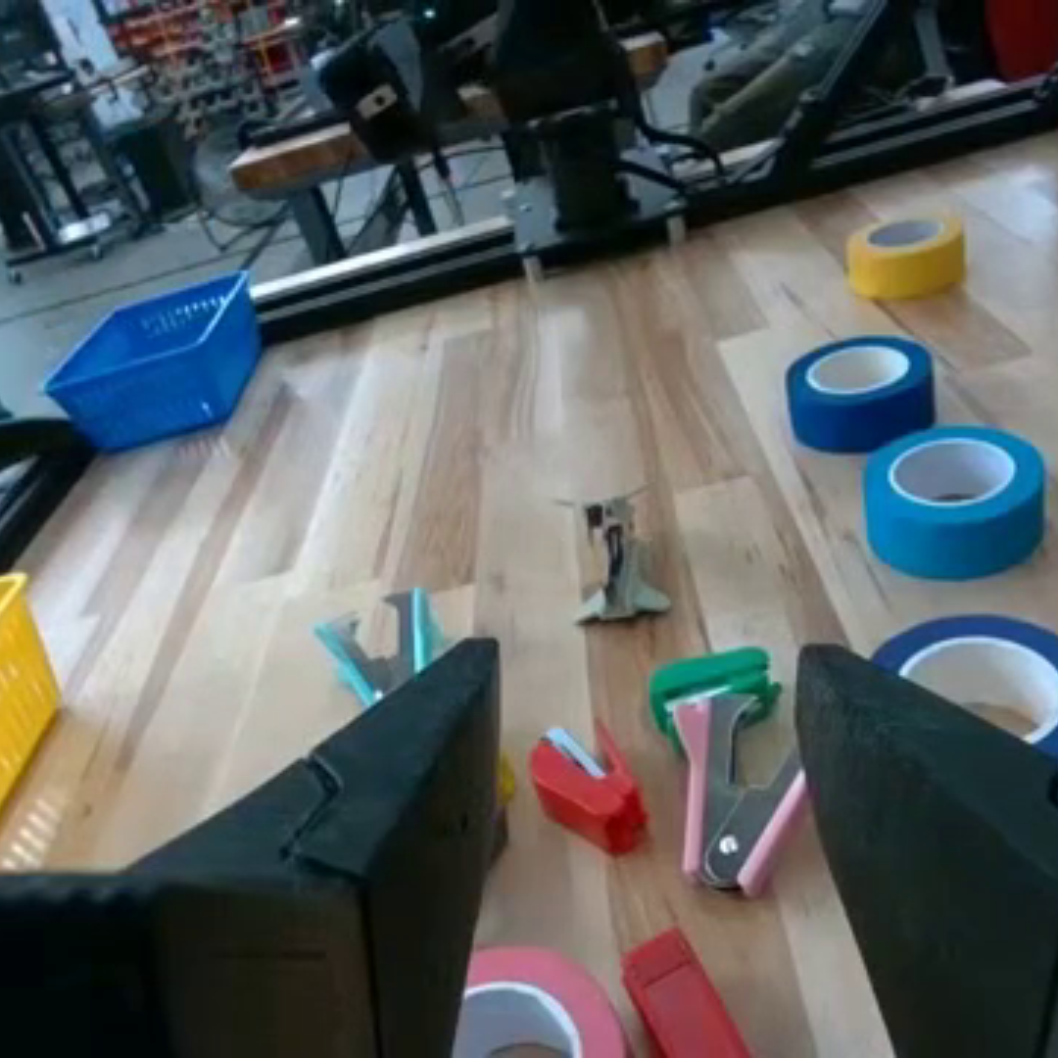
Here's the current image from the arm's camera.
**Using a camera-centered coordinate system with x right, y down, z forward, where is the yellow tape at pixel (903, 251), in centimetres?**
(18.0, -15.3, 50.8)

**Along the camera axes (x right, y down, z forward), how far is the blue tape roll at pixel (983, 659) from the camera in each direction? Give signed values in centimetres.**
(11.7, 3.4, 26.7)

